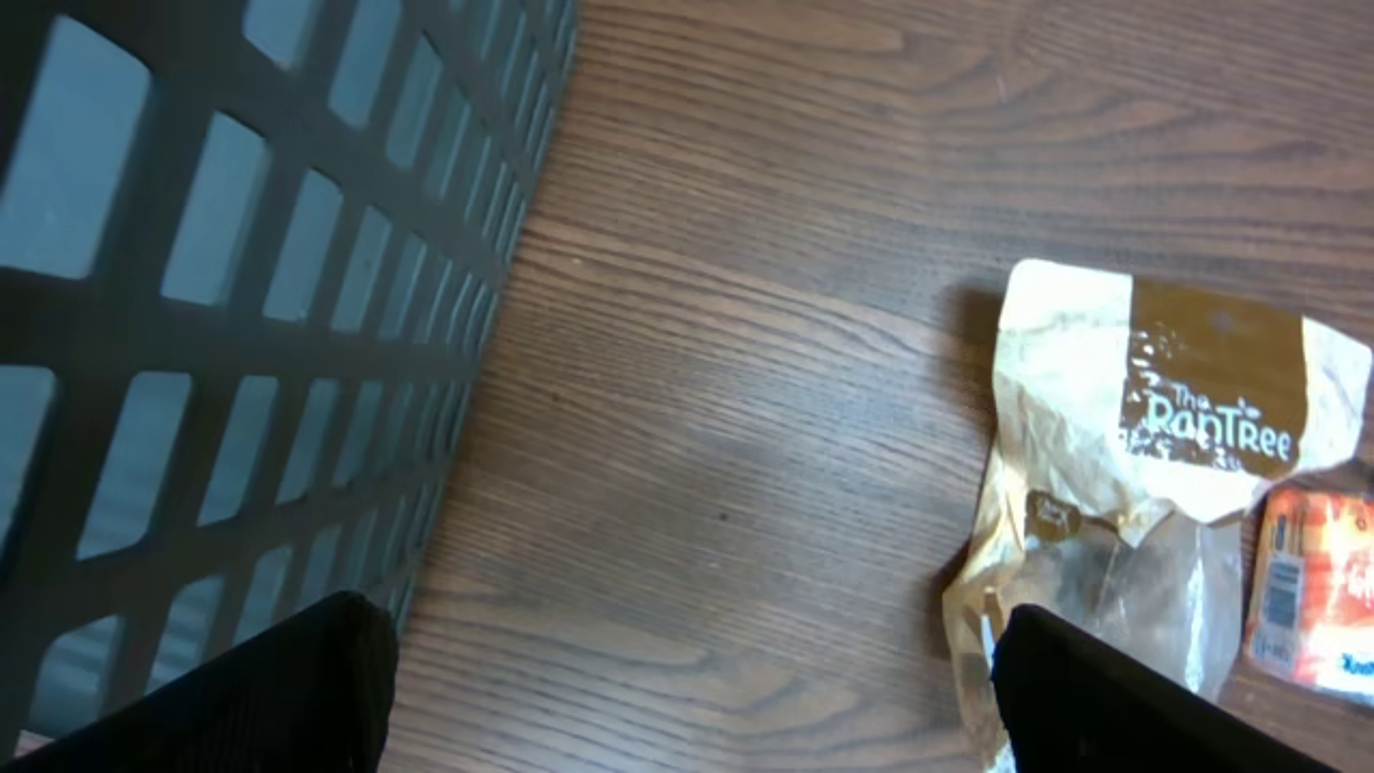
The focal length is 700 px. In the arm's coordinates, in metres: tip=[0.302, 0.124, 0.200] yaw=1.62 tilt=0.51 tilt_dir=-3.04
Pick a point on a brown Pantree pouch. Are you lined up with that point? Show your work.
Brown Pantree pouch: at (1181, 394)
Going straight down, the gripper lands at: (700, 490)
Offset right in the picture ≈ 0.172 m
Offset up in the picture ≈ 0.041 m
Picture right, in the arm's axes = (cos(yaw), sin(yaw)) = (cos(1.62), sin(1.62)) = (-0.049, 0.999)
Picture up, in the arm's axes = (-sin(yaw), cos(yaw)) = (-0.999, -0.049)
Move = offset right * picture right + offset up * picture up = 0.172 * (-0.049, 0.999) + 0.041 * (-0.999, -0.049) = (-0.049, 0.170) m
New position = tip + move = (0.302, 0.124) + (-0.049, 0.170) = (0.253, 0.294) m
Distance to move = sqrt((-0.049)^2 + 0.170^2) = 0.177 m
Lined up (within 0.02 m)? 0.177 >= 0.02, so no
